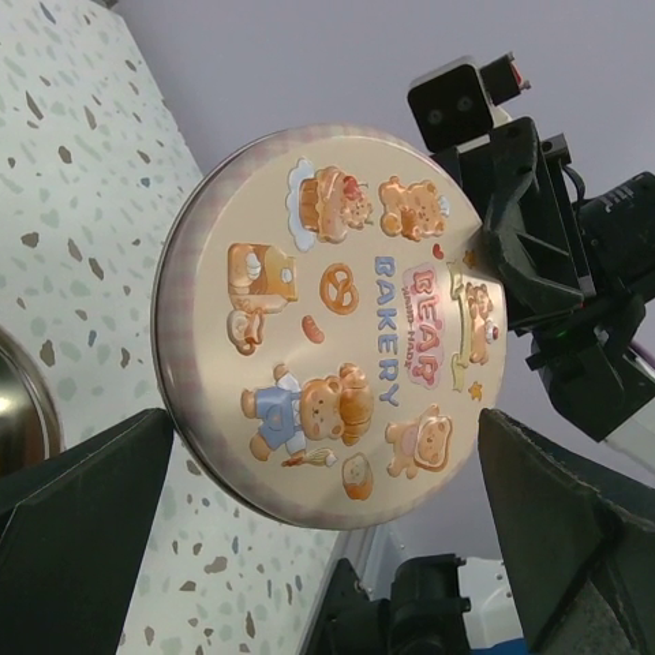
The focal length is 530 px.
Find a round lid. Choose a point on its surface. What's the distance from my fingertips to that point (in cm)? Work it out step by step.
Where the fingertips would meet: at (321, 419), depth ~ 14.8 cm
Round lid: at (329, 314), depth ~ 15.9 cm
Forward = object depth - fingertip depth = 15.9 - 14.8 = 1.1 cm
Right of the fingertips ~ 0.2 cm
Down from the fingertips ~ -3.0 cm
Straight-line distance = sqrt(forward**2 + right**2 + down**2) = sqrt(1.1**2 + 0.2**2 + (-3.0)**2) = 3.2 cm
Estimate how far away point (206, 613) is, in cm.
40.6
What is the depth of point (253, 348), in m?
0.145
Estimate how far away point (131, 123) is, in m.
0.596
